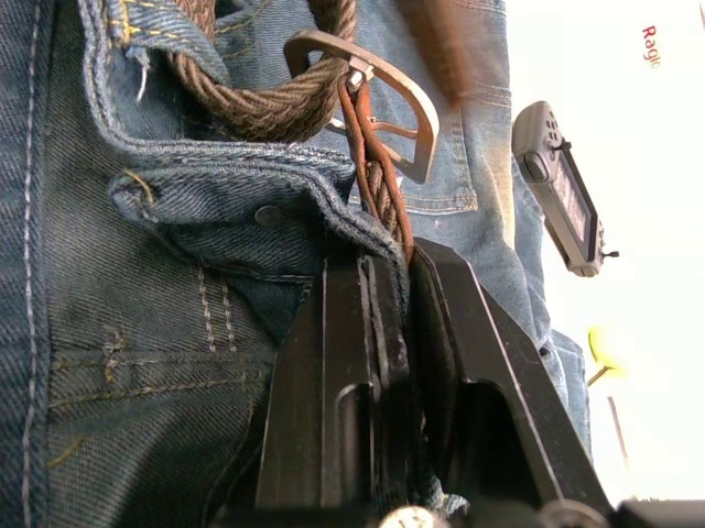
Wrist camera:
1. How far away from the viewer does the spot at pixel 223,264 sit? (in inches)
3.8 inches
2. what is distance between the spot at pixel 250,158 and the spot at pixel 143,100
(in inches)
1.2 inches
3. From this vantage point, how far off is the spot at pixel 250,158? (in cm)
7.3 centimeters
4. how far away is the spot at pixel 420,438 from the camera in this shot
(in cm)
6.7 centimeters
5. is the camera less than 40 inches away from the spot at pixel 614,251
Yes
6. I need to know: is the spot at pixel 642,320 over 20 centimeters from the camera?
Yes
